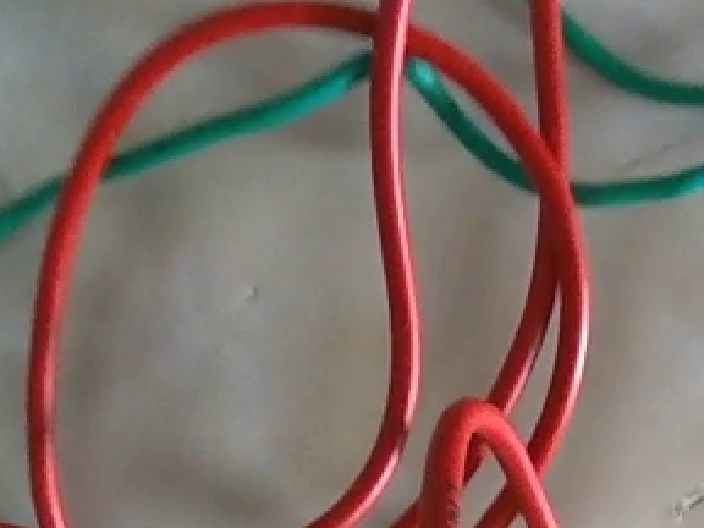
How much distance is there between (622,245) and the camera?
0.386ft

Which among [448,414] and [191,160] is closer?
[448,414]

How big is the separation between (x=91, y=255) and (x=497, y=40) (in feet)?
0.18

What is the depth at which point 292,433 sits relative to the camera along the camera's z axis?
11.9 cm

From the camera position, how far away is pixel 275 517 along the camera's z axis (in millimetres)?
118

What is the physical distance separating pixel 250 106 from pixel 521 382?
0.153 ft

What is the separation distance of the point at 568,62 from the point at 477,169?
17mm

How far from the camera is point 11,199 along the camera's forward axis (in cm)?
12.2

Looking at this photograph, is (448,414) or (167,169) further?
(167,169)

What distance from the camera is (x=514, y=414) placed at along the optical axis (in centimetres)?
11.7

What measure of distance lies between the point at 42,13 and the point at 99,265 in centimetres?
3.1

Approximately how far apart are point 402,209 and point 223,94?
0.03 m

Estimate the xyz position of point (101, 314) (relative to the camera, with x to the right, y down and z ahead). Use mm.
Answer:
(-30, 6, 120)

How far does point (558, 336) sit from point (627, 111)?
29 mm

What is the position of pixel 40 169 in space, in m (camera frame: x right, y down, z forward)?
(-0.037, -0.011, 0.121)

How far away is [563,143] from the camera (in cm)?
11.6

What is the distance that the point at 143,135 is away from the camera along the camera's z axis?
121mm

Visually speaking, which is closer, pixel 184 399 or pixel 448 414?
pixel 448 414

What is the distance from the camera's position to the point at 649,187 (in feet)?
0.38

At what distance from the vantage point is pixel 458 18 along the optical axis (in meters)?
0.12

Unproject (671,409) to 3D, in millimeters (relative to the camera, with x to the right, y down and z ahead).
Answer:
(40, 18, 117)
